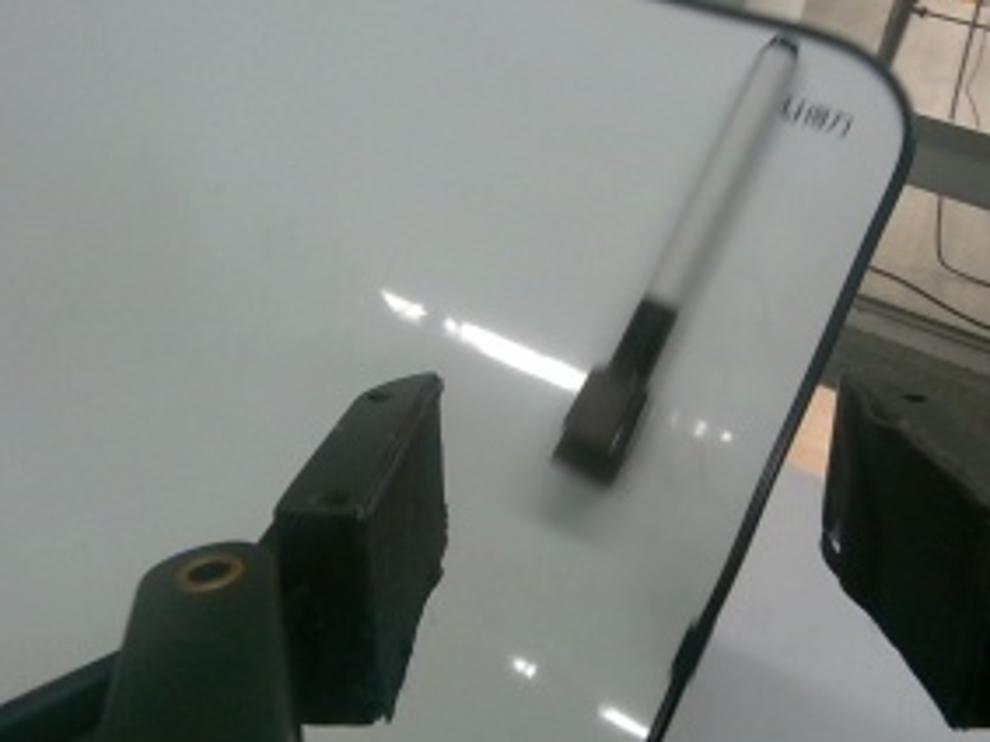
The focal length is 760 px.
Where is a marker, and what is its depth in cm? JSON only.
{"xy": [603, 418], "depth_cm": 18.3}
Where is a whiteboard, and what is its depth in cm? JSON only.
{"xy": [229, 194], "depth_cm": 22.9}
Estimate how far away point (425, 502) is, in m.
0.091
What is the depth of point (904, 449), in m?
0.082
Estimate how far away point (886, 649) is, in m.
0.317
